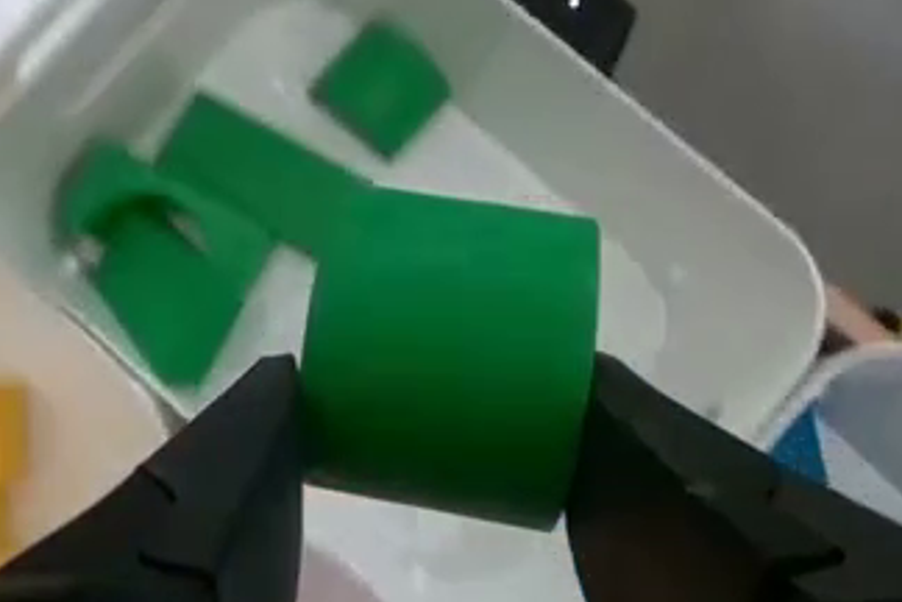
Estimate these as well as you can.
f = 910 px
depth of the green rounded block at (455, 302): 93 millimetres
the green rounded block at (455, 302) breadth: 29 millimetres
